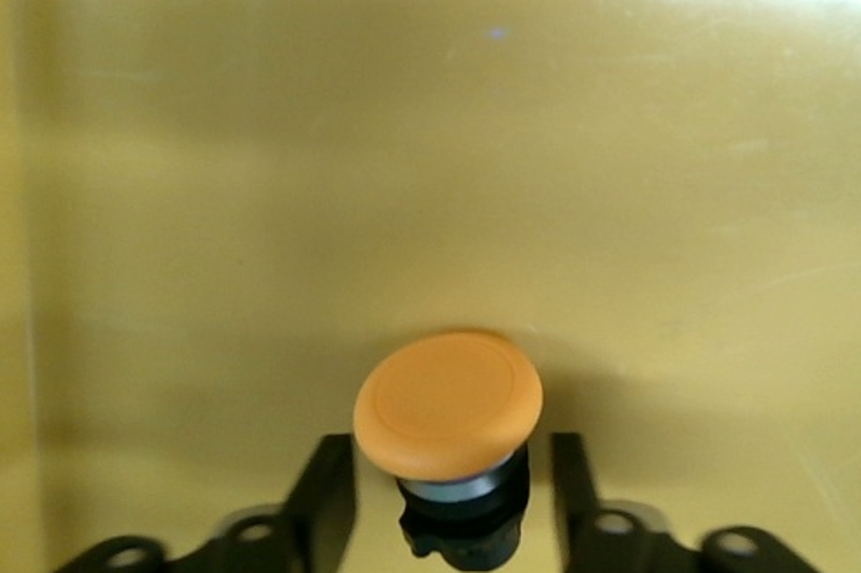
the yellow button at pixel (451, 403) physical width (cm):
3.7
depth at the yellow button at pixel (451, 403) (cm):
13.4
